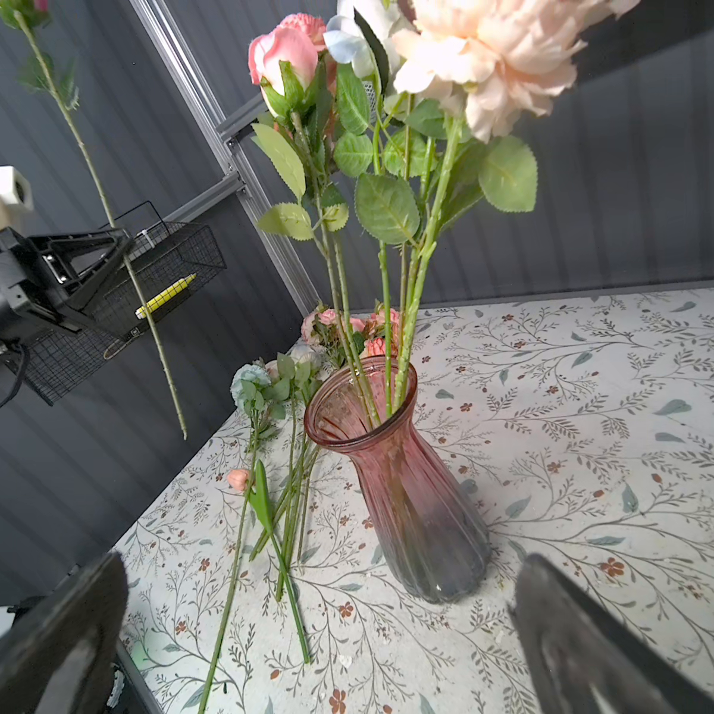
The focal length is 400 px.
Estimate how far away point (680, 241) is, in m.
0.54
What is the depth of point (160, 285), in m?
0.81
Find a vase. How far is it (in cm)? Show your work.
Position in the image: (430, 526)
Endpoints: (346, 369), (450, 601)
Size in pixels = sqrt((450 - 346)**2 + (601 - 369)**2) = 254 px
Real size ~ 22.0 cm
Distance = focal length * real size / size in pixels = 400 * 22.0 / 254 = 34.6 cm
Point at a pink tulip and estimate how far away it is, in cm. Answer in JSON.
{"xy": [240, 477], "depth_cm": 64.5}
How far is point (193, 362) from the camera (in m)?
0.88
